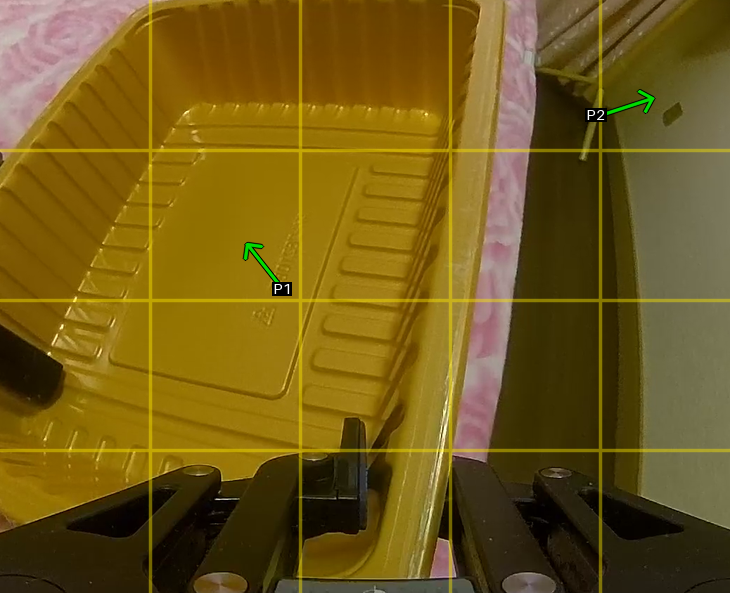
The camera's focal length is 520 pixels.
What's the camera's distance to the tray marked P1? ~23.0cm.
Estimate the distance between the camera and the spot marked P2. ~166.1cm.
